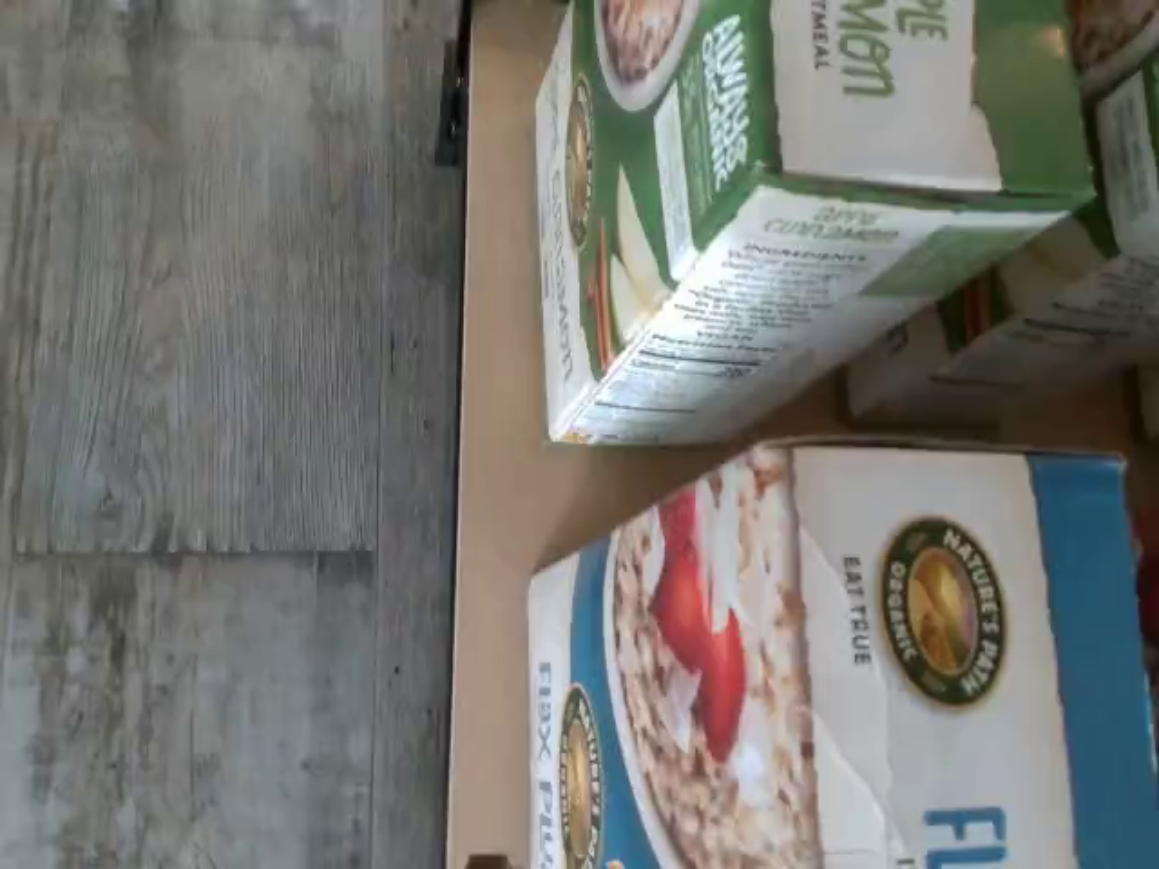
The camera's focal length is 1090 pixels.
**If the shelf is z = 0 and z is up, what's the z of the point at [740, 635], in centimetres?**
18.8

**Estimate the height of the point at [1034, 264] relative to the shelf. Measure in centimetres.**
12.4

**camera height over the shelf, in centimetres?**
36.6

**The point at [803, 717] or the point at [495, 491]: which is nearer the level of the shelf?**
point at [495, 491]

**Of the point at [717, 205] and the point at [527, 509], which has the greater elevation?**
point at [717, 205]

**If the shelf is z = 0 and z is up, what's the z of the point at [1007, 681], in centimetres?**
20.8

